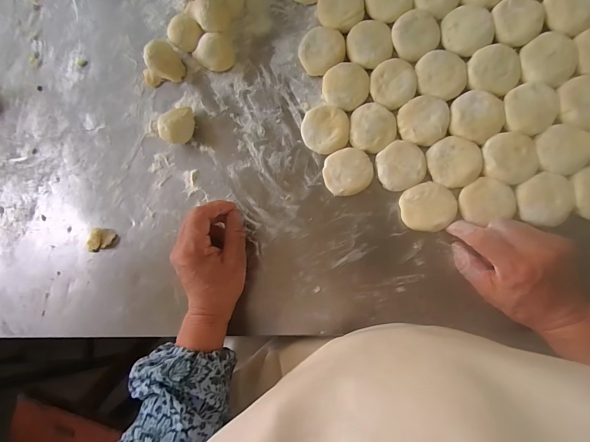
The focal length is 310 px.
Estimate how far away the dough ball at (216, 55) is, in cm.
40.5
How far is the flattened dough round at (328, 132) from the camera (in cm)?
38.9
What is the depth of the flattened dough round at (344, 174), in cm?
38.0
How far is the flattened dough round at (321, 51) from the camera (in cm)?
39.3
